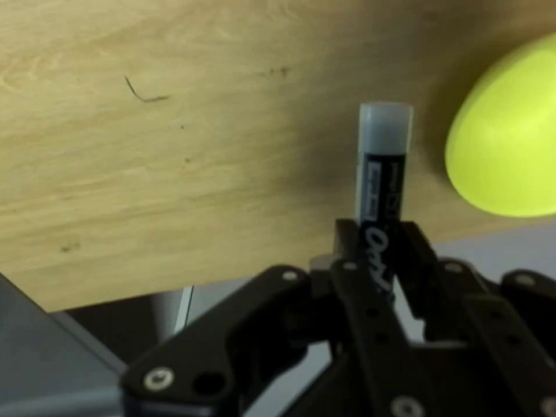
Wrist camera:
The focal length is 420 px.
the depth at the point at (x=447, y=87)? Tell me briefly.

That's 36.4 cm.

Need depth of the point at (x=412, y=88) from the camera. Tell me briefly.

36.5 cm or so.

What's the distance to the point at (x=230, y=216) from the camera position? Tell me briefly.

It's about 46.9 cm away.

